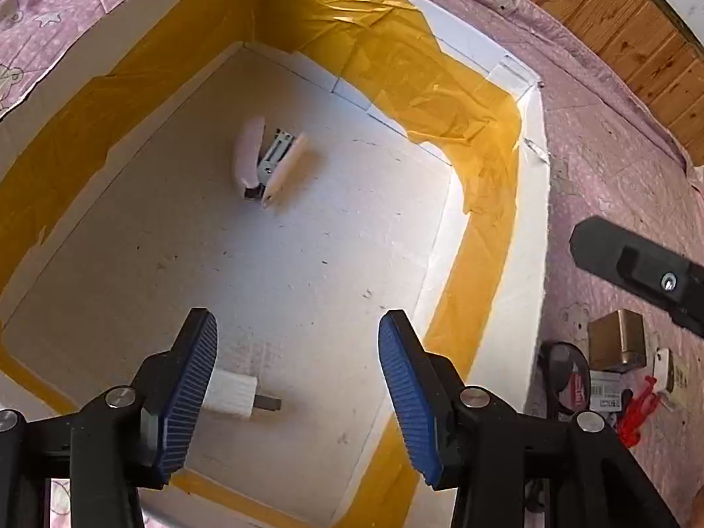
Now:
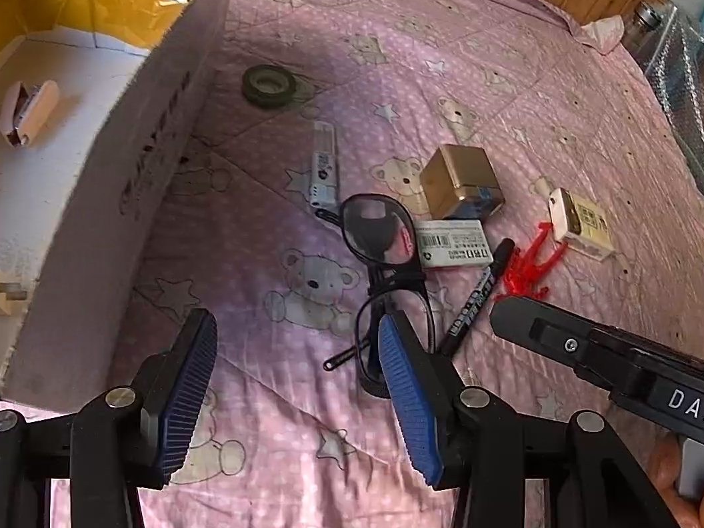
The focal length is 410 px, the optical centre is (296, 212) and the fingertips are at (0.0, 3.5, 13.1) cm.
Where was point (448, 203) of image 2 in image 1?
[611, 361]
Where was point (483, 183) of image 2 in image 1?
[638, 348]
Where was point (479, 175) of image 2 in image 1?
[636, 340]
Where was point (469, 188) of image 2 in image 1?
[631, 353]
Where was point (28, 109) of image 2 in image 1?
[278, 161]
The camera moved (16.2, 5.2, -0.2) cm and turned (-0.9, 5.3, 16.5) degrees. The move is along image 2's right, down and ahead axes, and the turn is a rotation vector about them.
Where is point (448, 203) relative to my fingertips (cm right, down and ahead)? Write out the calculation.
In image 1: (611, 361)
Lens distortion: too large to triangulate
Depth by eye ≈ 29.0 cm
Right of the camera ≈ 11.3 cm
Down from the camera ≈ -0.7 cm
From the fingertips = (right, down, depth) − fingertips = (11.3, -0.7, 29.0) − (0.0, 3.5, 13.1) = (11.3, -4.2, 15.9) cm
Between the fingers? no
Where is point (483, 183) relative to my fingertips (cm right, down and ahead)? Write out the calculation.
In image 1: (638, 348)
Lens distortion: too large to triangulate
Depth by eye ≈ 28.6 cm
Right of the camera ≈ 14.1 cm
Down from the camera ≈ -2.2 cm
From the fingertips = (right, down, depth) − fingertips = (14.1, -2.2, 28.6) − (0.0, 3.5, 13.1) = (14.1, -5.7, 15.5) cm
Between the fingers? no
